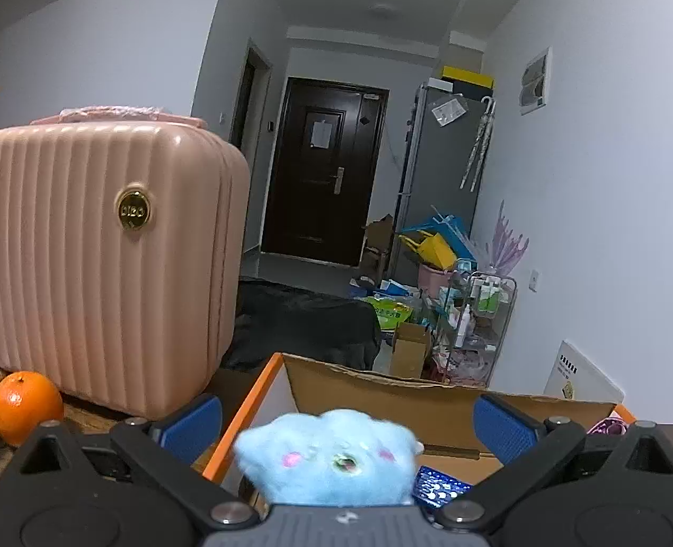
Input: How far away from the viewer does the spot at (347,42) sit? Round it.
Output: about 395 cm
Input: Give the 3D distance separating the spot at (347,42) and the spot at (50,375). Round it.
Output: about 458 cm
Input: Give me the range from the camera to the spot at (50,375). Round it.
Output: about 27 cm
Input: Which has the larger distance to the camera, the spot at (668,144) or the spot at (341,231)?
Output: the spot at (341,231)
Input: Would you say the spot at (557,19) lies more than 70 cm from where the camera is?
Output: yep
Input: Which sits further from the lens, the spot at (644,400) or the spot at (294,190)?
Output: the spot at (294,190)
